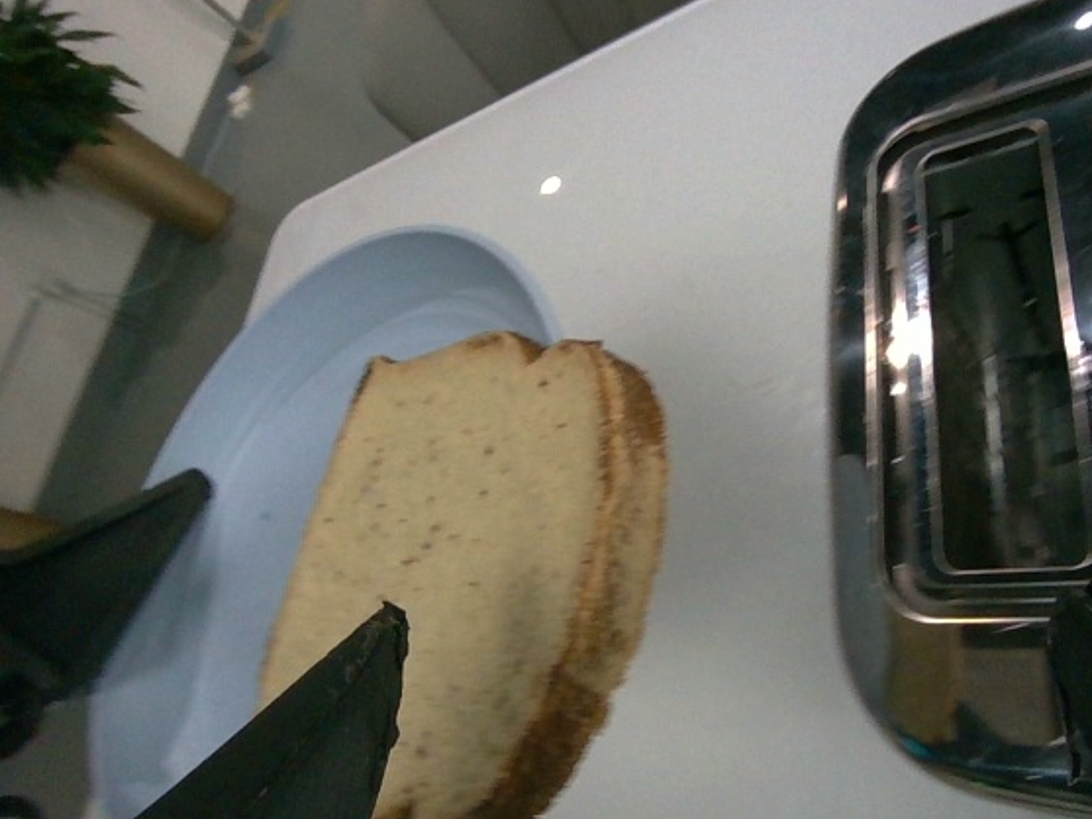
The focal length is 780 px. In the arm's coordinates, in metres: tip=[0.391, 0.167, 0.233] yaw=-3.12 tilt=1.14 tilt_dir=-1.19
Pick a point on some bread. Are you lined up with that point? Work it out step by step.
Bread: at (489, 549)
Going straight down, the gripper lands at: (969, 733)
Gap right in the image ≈ -0.061 m
Gap up in the image ≈ 0.028 m
Image right, in the arm's axes = (cos(yaw), sin(yaw)) = (cos(-3.12), sin(-3.12)) = (-1.000, -0.022)
Image up, in the arm's axes = (-sin(yaw), cos(yaw)) = (0.022, -1.000)
Move = gap right × image right + gap up × image up = -0.061 × (-1.000, -0.022) + 0.028 × (0.022, -1.000) = (0.062, -0.027) m
Goal = tip + move = (0.391, 0.167) + (0.062, -0.027) = (0.453, 0.140) m
Distance to move = √(0.062² + (-0.027)²) = 0.068 m
Lined up (within 0.02 m)? 0.068 ≥ 0.02, so no
